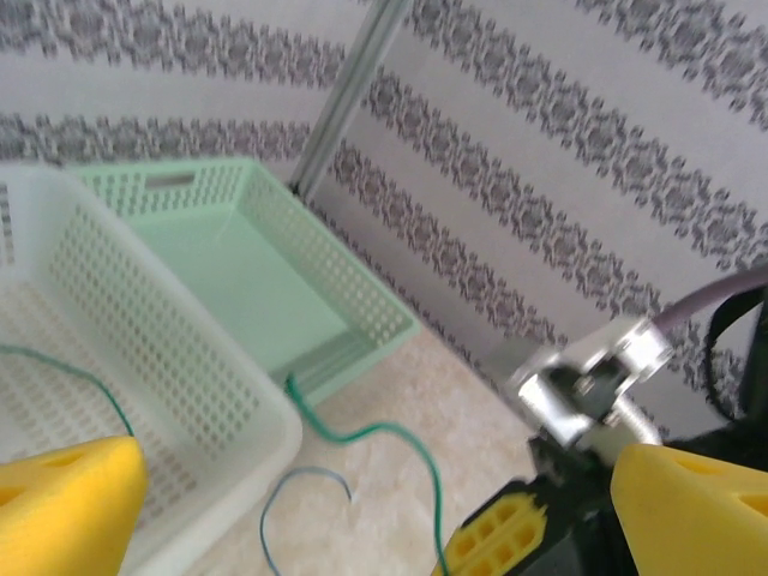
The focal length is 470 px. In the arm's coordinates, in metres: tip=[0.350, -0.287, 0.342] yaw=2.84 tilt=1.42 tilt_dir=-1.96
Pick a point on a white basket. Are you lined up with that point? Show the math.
White basket: pixel (89, 299)
Where the gripper would land if it went straight down: below the image
Offset right in the image: about -0.148 m
Offset up in the image: about 0.283 m
Image right, in the arm's axes = (cos(yaw), sin(yaw)) = (cos(2.84), sin(2.84)) = (-0.955, 0.297)
Image up, in the arm's axes = (-sin(yaw), cos(yaw)) = (-0.297, -0.955)
Move = offset right * image right + offset up * image up = -0.148 * (-0.955, 0.297) + 0.283 * (-0.297, -0.955) = (0.057, -0.314) m
New position = tip + move = (0.350, -0.287) + (0.057, -0.314) = (0.407, -0.601) m
Length of the move = sqrt(0.057^2 + (-0.314)^2) = 0.319 m
Lined up (within 0.02 m)? 0.319 >= 0.02, so no
